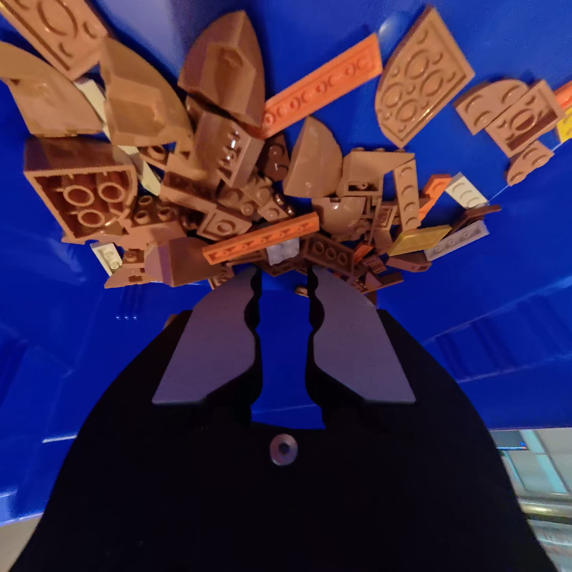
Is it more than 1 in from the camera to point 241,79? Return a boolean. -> true
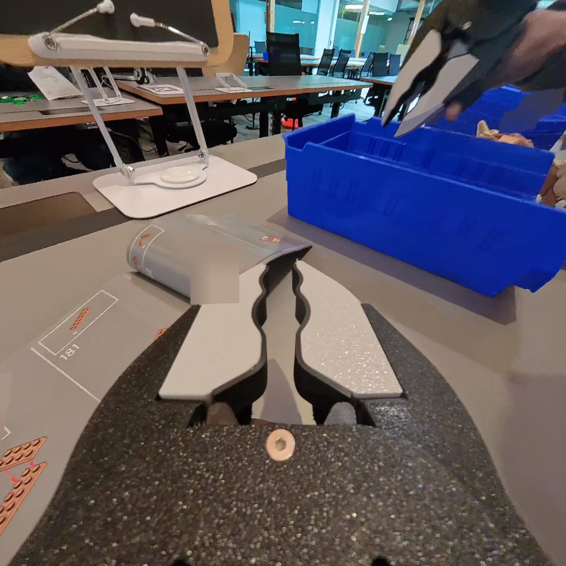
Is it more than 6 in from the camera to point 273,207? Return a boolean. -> true
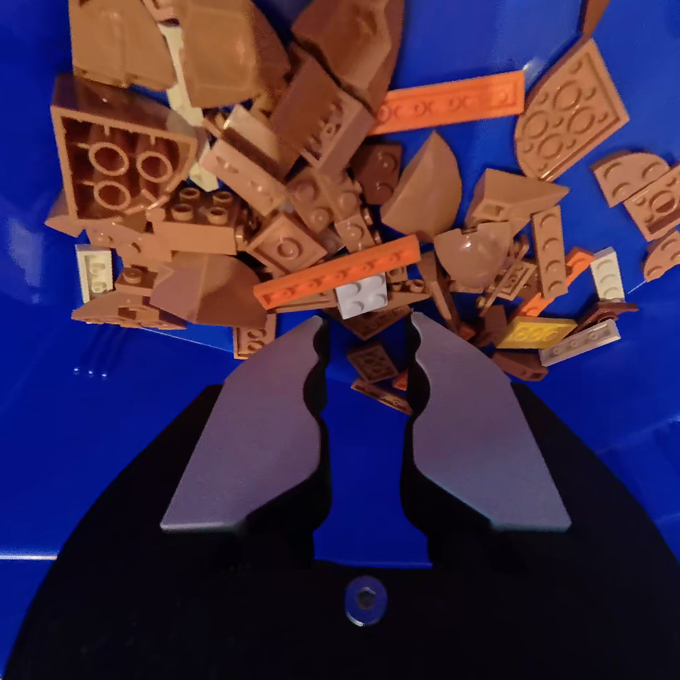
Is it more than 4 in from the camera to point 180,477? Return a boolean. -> false
